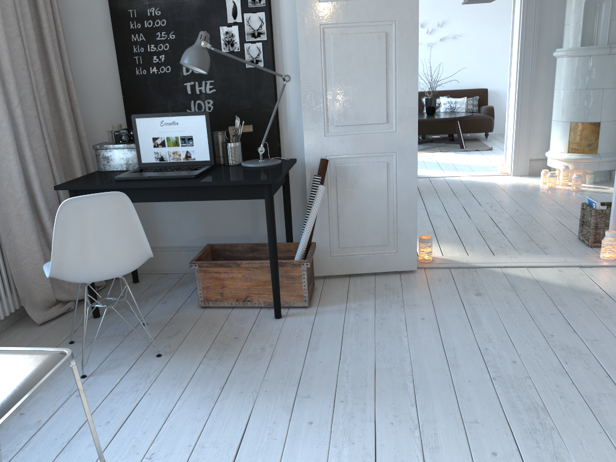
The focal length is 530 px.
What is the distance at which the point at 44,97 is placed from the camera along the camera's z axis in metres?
2.95

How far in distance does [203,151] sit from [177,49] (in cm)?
68

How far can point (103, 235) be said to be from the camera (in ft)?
7.33

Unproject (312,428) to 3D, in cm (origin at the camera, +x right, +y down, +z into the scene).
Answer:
(2, 68, 195)

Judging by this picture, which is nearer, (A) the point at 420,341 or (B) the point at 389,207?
(A) the point at 420,341

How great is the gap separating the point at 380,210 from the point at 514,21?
152 inches

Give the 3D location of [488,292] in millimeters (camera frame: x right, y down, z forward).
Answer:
(1025, 291, 3025)

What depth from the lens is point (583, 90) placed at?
5247 mm

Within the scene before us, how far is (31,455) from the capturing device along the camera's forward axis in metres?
1.88

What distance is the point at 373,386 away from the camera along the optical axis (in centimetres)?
218

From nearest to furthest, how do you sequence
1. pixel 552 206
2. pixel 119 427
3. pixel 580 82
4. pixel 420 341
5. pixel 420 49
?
pixel 119 427 → pixel 420 341 → pixel 552 206 → pixel 580 82 → pixel 420 49

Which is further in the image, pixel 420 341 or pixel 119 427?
pixel 420 341

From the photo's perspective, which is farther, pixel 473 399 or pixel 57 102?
pixel 57 102

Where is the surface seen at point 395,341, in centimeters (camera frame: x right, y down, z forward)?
(41, 48, 253)

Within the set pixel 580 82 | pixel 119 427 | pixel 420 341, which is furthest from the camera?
pixel 580 82

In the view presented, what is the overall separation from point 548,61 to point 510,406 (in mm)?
4872

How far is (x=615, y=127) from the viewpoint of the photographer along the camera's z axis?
5292 mm

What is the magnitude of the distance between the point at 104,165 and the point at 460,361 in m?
2.21

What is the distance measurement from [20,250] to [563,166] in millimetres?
4939

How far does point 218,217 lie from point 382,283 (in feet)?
3.75

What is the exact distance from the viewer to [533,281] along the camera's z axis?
3.14m

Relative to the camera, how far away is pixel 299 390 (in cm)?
219

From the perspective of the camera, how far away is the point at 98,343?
2.67 meters
